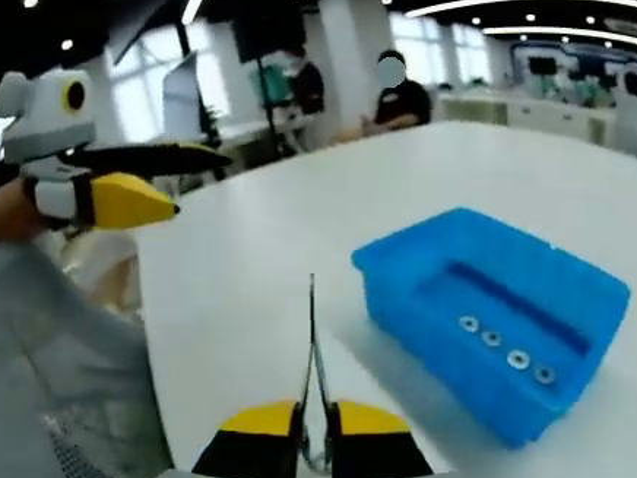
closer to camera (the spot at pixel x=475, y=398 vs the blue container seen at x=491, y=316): the spot at pixel x=475, y=398
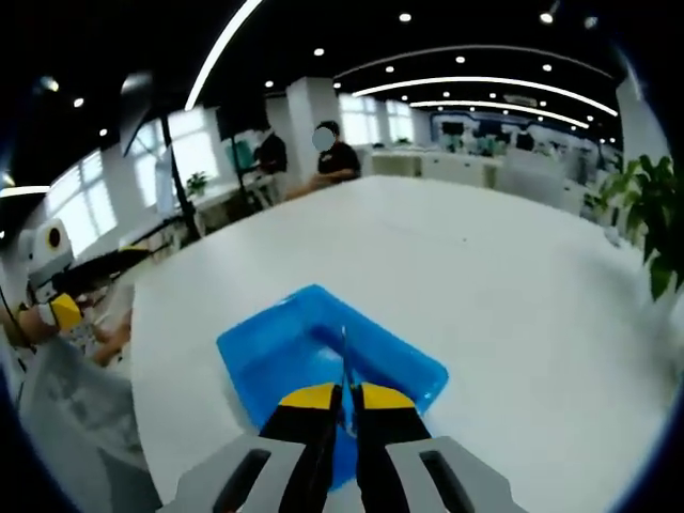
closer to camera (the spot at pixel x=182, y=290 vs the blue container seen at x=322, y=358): the blue container seen at x=322, y=358
